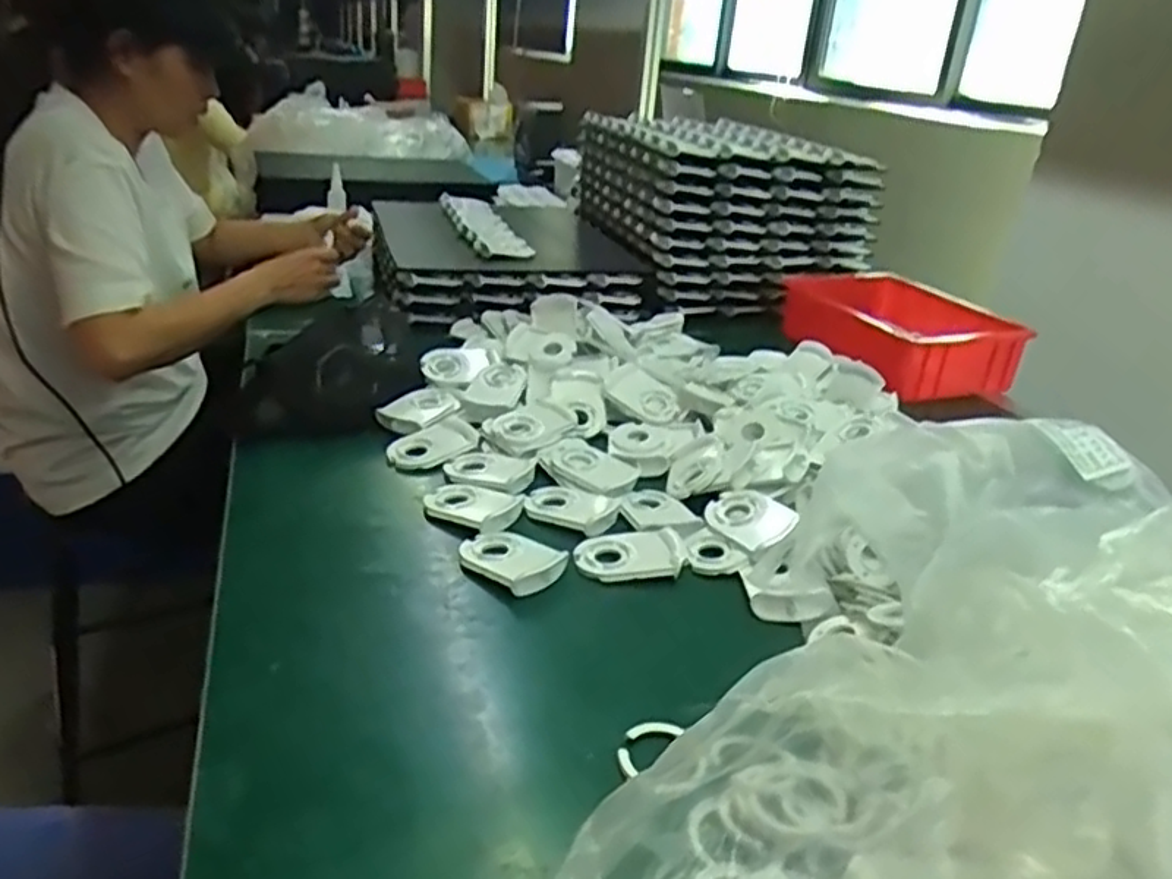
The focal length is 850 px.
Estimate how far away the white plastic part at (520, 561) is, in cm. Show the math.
Edge pixels: (460, 544), (558, 579)
Real span ≈ 7.9 cm
Span in the image = √((558 − 460)² + (579 − 544)²) = 104 px
Distance from the camera = focal length × real span / span in the image = 850 × 7.9 / 104 = 64.6 cm
